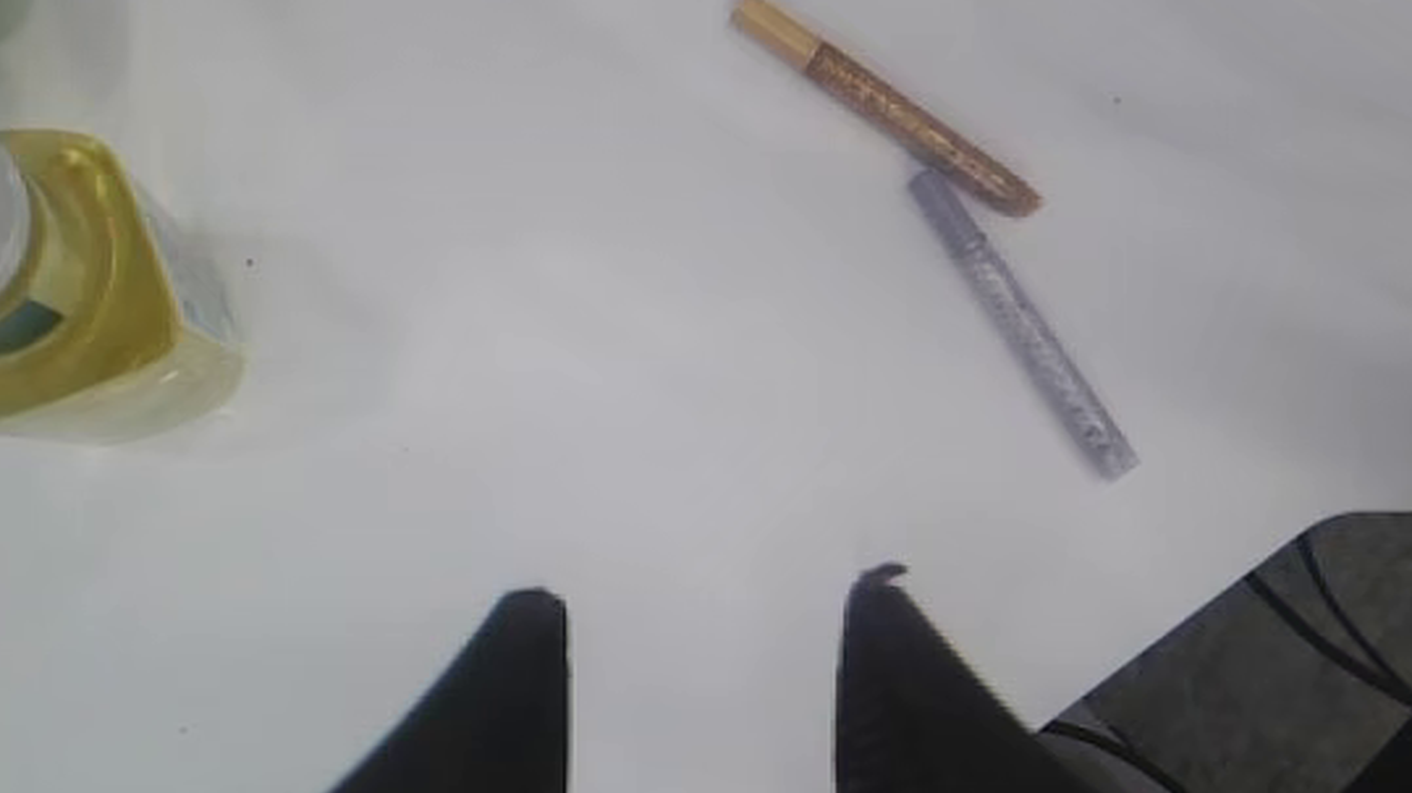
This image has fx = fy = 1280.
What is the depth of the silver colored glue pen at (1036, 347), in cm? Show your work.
True span ≈ 12.8 cm
Opposite edges: (919, 177), (1122, 472)
Span in the image = √((1122 - 919)² + (472 - 177)²) = 358 px
Depth = focal length × true span / span in the image = 1280 × 12.8 / 358 = 45.8 cm
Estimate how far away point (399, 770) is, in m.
0.09
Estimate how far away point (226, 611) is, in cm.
40.5
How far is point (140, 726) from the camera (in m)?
0.40
